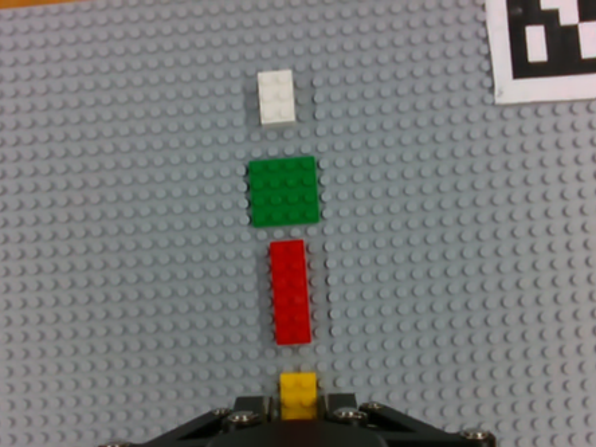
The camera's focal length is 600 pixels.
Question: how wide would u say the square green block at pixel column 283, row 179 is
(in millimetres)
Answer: approximately 32 millimetres

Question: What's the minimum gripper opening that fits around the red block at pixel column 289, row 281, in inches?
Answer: approximately 0.6 inches

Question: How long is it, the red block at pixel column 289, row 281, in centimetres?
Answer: approximately 4.7 centimetres

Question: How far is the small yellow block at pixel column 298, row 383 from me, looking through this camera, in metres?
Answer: approximately 0.276 metres

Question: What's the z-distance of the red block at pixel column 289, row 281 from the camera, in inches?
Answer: approximately 10.9 inches

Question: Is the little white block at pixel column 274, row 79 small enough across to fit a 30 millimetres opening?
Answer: yes

